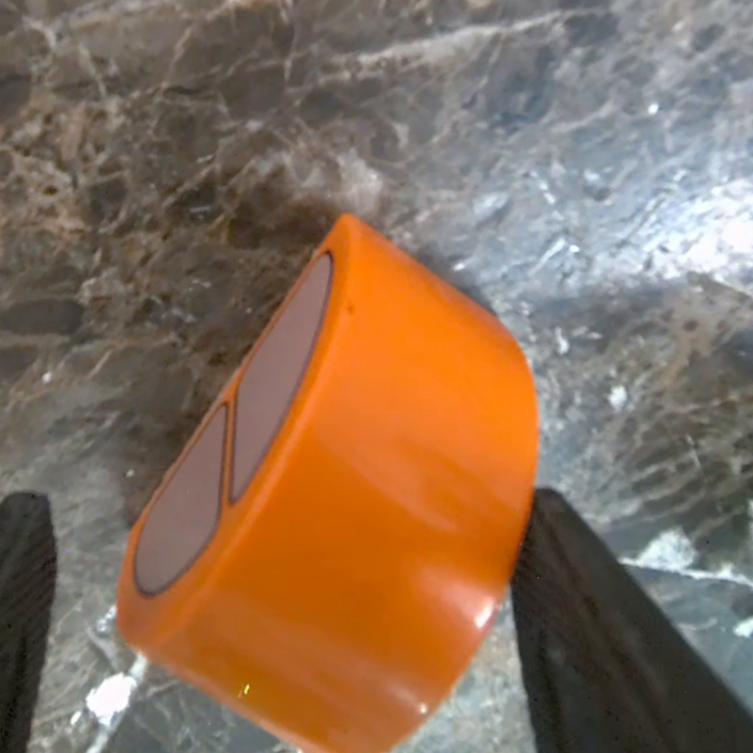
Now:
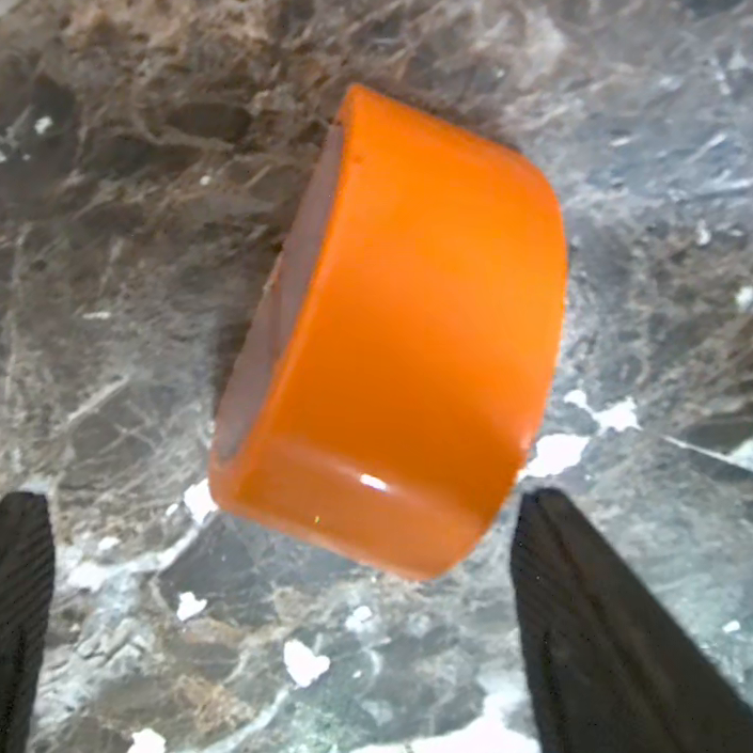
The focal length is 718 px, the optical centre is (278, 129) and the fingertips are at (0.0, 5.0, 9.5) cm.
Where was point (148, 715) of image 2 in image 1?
out of view
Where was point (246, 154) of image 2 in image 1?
[84, 344]
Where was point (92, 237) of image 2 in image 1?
out of view
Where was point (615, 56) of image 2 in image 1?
[435, 184]
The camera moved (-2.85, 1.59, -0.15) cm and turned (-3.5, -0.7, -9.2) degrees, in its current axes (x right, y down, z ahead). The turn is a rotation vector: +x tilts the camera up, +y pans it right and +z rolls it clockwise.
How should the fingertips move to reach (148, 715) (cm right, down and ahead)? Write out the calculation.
Same point in image 1: out of view, so can't triangulate
Estimated depth: about 14.3 cm
Right of the camera: about -2.6 cm
Down from the camera: about 11.0 cm
From the fingertips = (right, down, depth) - fingertips = (-2.6, 11.0, 14.3) - (0.0, 5.0, 9.5) = (-2.6, 6.0, 4.8) cm
Would the fingertips close on that exact spot? no
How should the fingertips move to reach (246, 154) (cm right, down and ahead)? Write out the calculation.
Same point in image 1: (84, 344)
Lens distortion: small
Without the rotation = (84, 344) rotated by (3.5, 0.7, 9.2) degrees = (68, 264)
Disparity in x = 68 - 246 = -178 px
Pixels from centre = 68 - 278 = -210 px
Depth = (focal length * move right - pixels from centre * move ahead) / disparity = (718 * (-2.85) - (-210) * (-0.15)) / (-178) = (-2046.3 - 31.5) / (-178) = -2077.8 / (-178) = 11.7 cm
Right of the camera = (x - centre x) * depth / focal length = (246 - 278) * 11.7 / 718 = -0.5 cm
Down from the camera = (y - centre y) * depth / focal length = (154 - 129) * 11.7 / 718 = 0.4 cm
From the fingertips = (right, down, depth) - fingertips = (-0.5, 0.4, 11.7) - (0.0, 5.0, 9.5) = (-0.5, -4.6, 2.2) cm
Would the fingertips close on that exact spot? no
